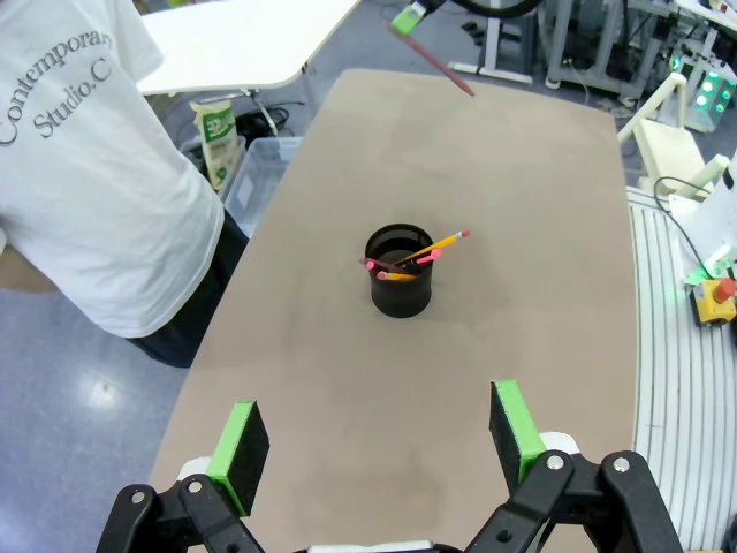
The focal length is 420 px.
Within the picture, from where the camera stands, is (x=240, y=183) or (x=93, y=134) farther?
(x=240, y=183)

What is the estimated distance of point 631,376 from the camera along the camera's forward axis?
1.593 ft

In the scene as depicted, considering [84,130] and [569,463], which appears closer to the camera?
[569,463]

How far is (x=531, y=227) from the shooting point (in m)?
0.611

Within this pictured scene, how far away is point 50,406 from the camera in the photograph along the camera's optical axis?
4.903ft

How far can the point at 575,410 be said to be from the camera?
47.4 cm

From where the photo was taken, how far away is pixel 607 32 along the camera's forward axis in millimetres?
1743

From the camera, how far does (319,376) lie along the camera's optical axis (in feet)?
1.727

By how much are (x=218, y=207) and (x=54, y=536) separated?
1687mm

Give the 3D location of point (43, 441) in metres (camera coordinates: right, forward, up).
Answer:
(-1.511, 1.410, -0.715)

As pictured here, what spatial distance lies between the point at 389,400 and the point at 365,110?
1.827 feet

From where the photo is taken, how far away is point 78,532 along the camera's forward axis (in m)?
1.216

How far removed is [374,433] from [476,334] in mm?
184

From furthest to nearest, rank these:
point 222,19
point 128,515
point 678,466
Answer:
point 222,19
point 678,466
point 128,515

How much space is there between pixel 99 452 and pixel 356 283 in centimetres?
153.3

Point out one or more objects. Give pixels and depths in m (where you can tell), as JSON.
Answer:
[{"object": "pink-ended black pen", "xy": [388, 267], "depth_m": 0.470}, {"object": "yellow pencil", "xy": [434, 245]}]

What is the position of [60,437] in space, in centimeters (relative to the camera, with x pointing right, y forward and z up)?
(-138.9, 142.2, -67.3)

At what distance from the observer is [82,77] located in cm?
41.4
